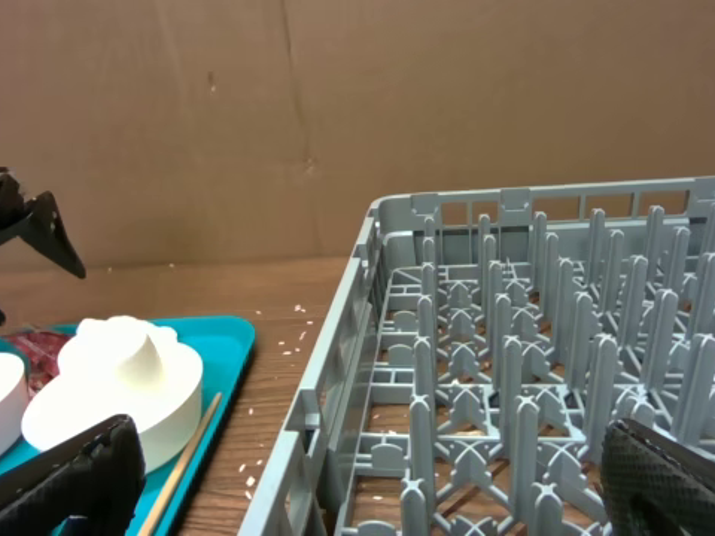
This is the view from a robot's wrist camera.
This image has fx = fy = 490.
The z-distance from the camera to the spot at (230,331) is 490 mm.
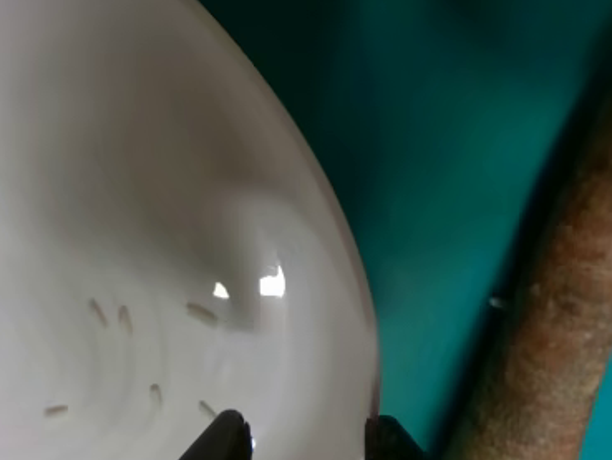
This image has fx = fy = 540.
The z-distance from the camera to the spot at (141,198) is 97 mm.
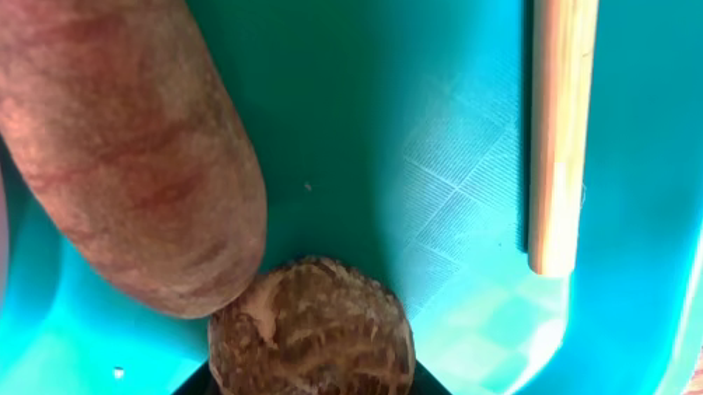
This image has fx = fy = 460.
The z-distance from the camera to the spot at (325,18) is 65 mm.
